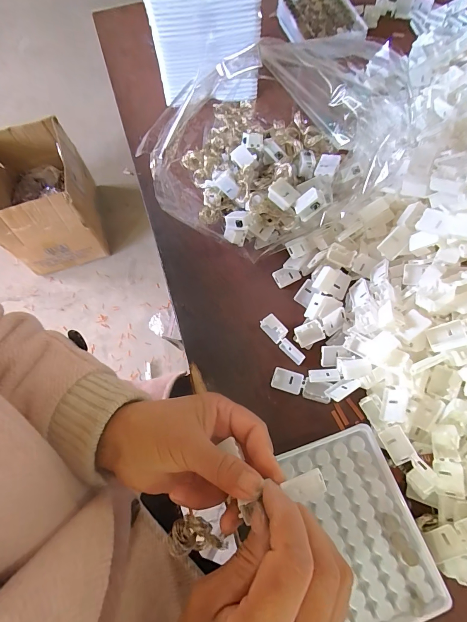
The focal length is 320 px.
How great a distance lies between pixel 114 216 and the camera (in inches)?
54.03

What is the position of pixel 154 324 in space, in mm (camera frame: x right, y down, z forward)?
(-270, 45, 1111)

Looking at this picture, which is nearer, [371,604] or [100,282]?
[371,604]

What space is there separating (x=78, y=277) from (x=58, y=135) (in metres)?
0.479

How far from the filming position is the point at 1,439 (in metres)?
0.194

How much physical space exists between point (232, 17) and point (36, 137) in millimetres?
1013

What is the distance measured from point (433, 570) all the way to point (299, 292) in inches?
9.84

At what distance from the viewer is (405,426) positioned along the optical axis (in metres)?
0.265

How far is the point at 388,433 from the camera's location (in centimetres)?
26.7

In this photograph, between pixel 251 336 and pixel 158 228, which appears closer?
pixel 251 336

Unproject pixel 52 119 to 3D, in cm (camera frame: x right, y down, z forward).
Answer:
(-59.5, -63.0, 106.8)

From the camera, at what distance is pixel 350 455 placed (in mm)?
271

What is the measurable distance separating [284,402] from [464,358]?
0.149 m

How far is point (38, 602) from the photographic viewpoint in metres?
0.156

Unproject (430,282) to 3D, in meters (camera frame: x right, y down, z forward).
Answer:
(0.164, -0.024, 0.270)

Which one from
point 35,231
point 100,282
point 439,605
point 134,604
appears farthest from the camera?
point 100,282

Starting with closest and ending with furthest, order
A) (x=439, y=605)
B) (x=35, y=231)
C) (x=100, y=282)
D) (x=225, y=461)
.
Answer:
1. (x=225, y=461)
2. (x=439, y=605)
3. (x=35, y=231)
4. (x=100, y=282)

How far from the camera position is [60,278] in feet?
3.848

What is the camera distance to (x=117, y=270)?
1.204 m

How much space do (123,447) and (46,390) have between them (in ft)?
0.282

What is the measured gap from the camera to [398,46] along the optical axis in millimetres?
524

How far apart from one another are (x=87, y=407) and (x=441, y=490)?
0.281 m

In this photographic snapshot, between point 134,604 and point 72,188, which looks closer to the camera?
point 134,604
